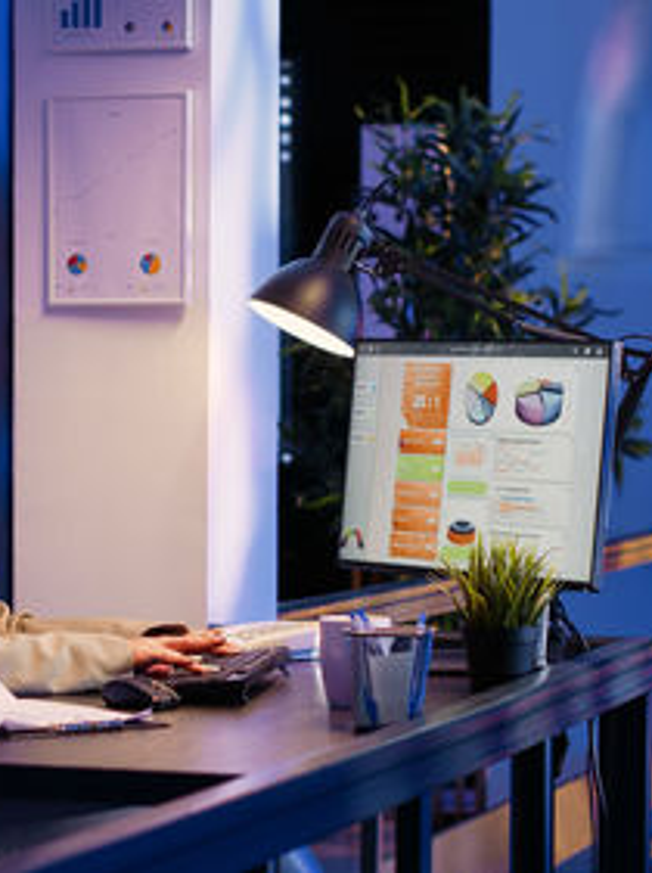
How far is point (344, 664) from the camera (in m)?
2.256
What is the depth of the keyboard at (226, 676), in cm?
236.1
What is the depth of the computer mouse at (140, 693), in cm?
227.0
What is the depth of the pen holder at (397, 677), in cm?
213.3
